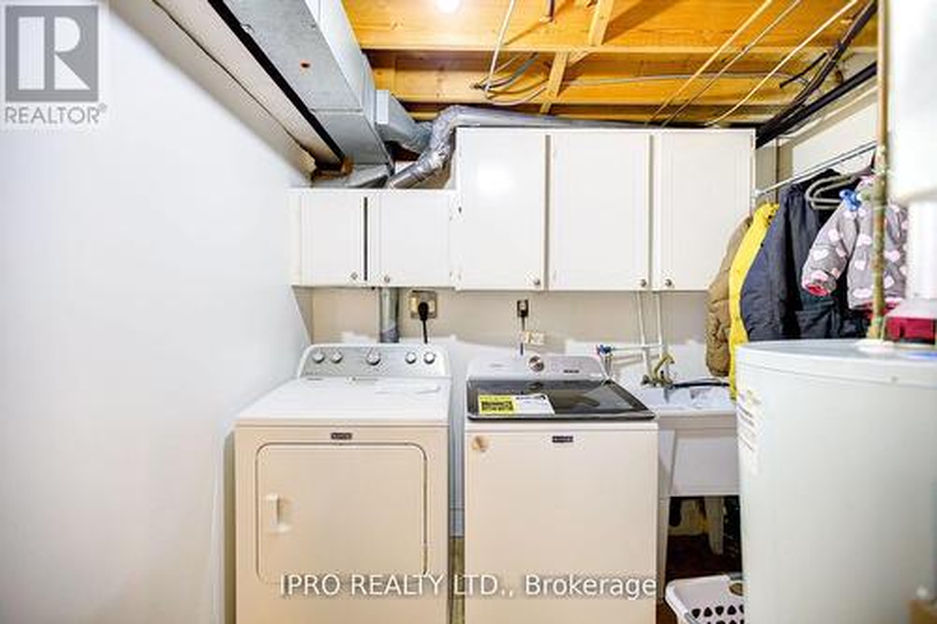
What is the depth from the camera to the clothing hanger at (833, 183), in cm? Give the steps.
Opposite edges: (805, 195), (873, 169)
Physical size parallel to the image plane ~ 27.9 cm
Size in pixels = sqrt((873 - 805)**2 + (195 - 169)**2) = 73 px
Focal length ~ 400 px
Distance from the camera = focal length * physical size / size in pixels = 400 * 27.9 / 73 = 152.9 cm
